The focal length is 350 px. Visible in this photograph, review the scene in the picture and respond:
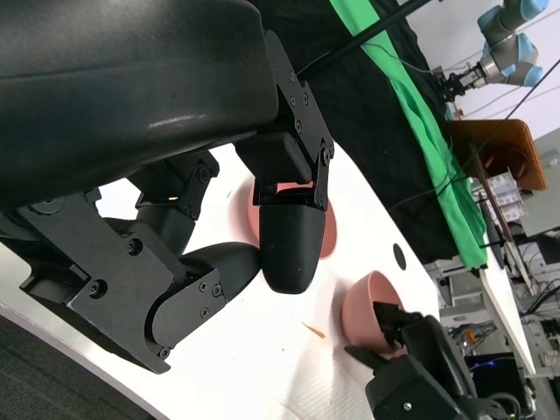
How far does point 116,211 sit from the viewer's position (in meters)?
0.253

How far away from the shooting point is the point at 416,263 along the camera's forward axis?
80.1 centimetres

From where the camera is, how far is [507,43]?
1.125 m

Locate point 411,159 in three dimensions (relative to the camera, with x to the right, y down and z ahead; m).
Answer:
(0.355, -0.141, 0.968)

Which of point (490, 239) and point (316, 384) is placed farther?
point (490, 239)

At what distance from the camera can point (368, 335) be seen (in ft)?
1.307

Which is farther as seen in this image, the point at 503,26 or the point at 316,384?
the point at 503,26

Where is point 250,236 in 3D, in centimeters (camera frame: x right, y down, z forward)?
(-3.6, 2.8, 36.3)

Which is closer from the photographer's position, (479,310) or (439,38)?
(479,310)

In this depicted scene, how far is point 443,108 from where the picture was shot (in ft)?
4.277

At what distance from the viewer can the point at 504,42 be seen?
112.6 cm

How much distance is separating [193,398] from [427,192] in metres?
0.914

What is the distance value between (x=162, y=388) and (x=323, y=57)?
81.6 centimetres

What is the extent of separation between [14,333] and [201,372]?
753 millimetres

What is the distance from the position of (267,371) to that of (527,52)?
1358 mm

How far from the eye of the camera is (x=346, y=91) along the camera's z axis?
37.33 inches

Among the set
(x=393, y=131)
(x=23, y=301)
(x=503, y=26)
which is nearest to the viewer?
(x=23, y=301)

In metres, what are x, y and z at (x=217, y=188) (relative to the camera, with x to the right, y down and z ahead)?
(-0.067, -0.021, 0.347)

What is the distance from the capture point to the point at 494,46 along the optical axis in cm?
114.3

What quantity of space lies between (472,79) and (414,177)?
1.779ft

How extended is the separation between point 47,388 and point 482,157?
1.362m

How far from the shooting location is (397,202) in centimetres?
105.9

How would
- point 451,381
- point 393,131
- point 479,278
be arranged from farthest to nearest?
point 479,278
point 393,131
point 451,381
